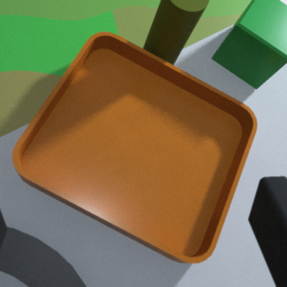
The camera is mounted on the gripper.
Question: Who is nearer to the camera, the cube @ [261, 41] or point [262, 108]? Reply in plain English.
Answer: The cube @ [261, 41], by the look of it.

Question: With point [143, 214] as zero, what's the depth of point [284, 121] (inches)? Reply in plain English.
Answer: It's 1.6 inches farther away.

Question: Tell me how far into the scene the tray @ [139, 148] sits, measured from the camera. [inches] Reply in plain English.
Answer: Roughly 6.6 inches.

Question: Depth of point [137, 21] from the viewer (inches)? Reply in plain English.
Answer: I'd estimate 8.0 inches.

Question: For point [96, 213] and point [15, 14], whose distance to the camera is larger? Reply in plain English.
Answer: It would be point [15, 14].

